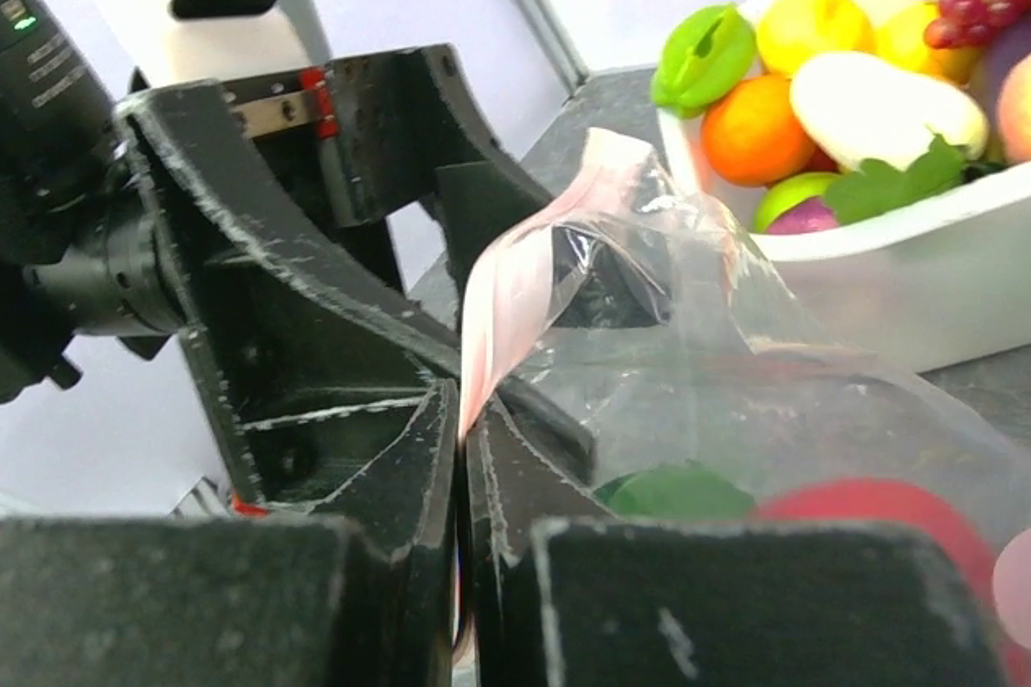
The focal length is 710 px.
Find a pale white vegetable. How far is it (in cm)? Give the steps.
Pixel: (873, 108)
Opposite edges: (793, 108), (982, 114)
Span in pixels = √((982 - 793)² + (114 - 108)²) = 189 px
Actual span ≈ 10.5 cm
Distance from the camera = focal length · actual span / span in pixels = 710 · 10.5 / 189 = 39.4 cm
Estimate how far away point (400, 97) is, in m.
0.234
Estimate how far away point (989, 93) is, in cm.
37.5
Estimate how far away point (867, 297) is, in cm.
35.0
